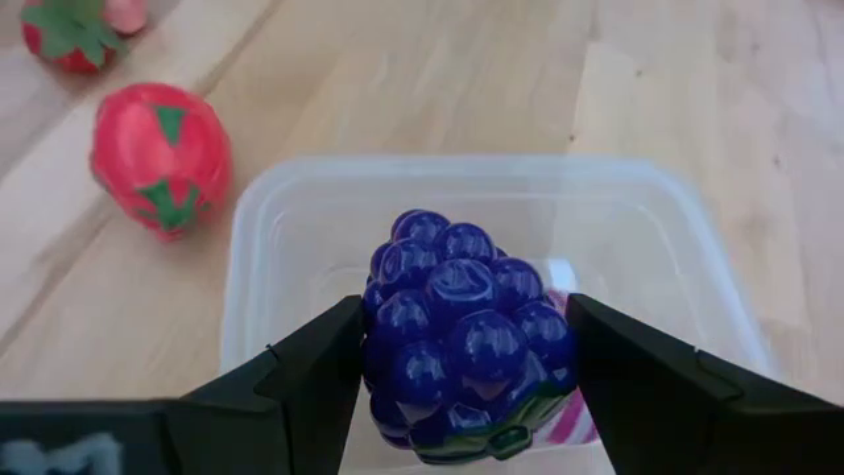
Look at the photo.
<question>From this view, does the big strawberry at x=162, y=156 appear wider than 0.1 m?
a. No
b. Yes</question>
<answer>a</answer>
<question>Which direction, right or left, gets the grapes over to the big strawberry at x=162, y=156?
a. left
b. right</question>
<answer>a</answer>
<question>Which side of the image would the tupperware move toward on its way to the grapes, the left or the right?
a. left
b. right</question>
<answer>b</answer>
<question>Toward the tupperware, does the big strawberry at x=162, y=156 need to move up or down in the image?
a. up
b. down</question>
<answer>b</answer>
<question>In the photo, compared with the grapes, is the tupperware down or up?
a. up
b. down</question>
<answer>a</answer>
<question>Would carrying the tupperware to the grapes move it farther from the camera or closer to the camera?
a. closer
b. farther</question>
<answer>a</answer>
